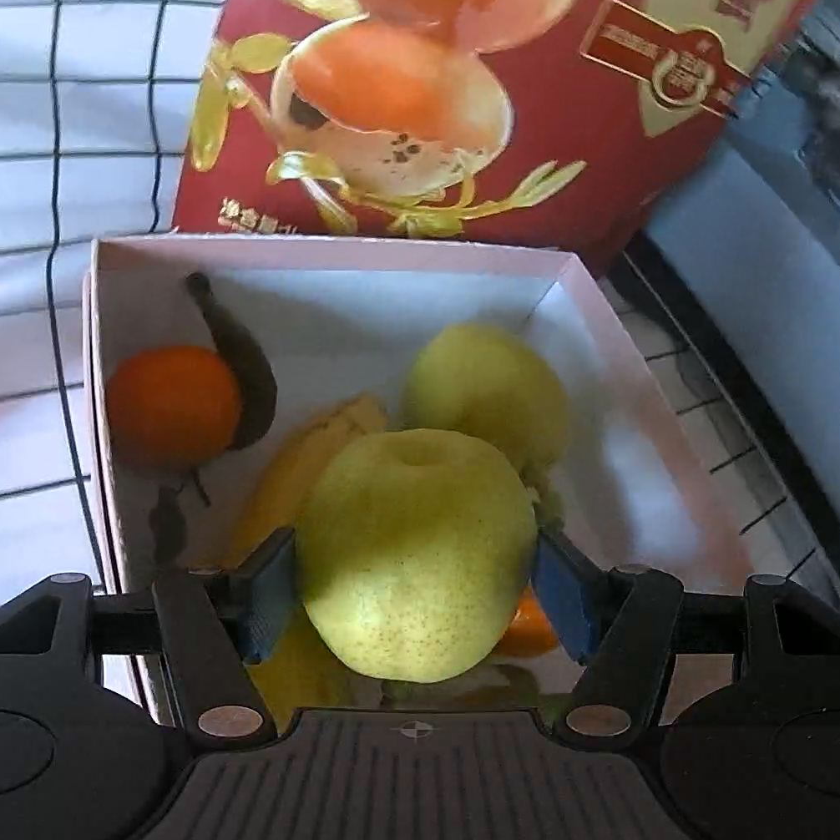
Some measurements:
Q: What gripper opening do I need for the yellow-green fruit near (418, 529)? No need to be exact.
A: I'd put it at 5 centimetres.
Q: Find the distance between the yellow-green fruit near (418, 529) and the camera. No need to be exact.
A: The depth is 12 centimetres.
